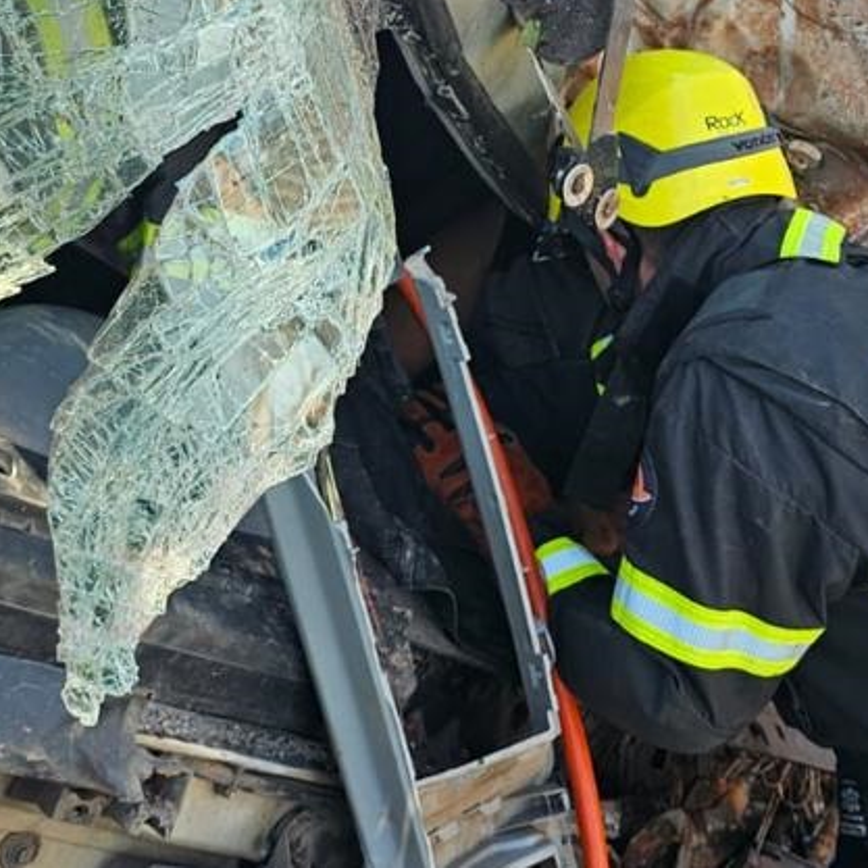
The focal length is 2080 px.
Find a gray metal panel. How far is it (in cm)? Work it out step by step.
Location: (486, 492)
Edges: (419, 254), (548, 729)
Span in the image = sqrt((548 - 419)^2 + (729 - 254)^2) = 492 px
Real span: about 52.1 cm
Depth = focal length * real span / span in the image = 2080 * 52.1 / 492 = 220.3 cm
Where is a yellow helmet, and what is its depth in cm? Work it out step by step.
Location: (687, 138)
Edges: (585, 88), (796, 192)
Span in the image = sqrt((796 - 585)^2 + (192 - 88)^2) = 235 px
Real span: about 27.2 cm
Depth = focal length * real span / span in the image = 2080 * 27.2 / 235 = 240.7 cm
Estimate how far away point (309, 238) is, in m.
1.789
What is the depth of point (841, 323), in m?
2.263
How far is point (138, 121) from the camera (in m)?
1.703
